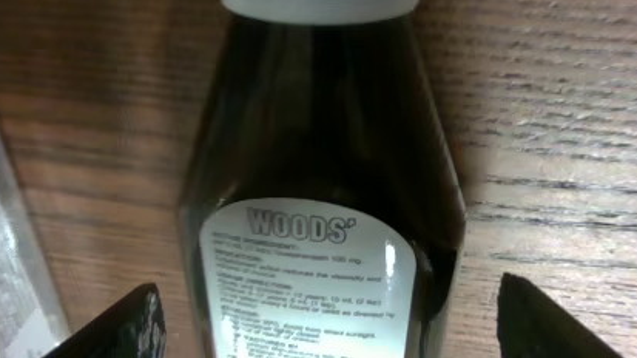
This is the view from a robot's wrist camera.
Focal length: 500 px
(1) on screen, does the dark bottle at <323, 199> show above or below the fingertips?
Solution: above
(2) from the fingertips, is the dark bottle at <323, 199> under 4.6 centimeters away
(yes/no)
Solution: yes
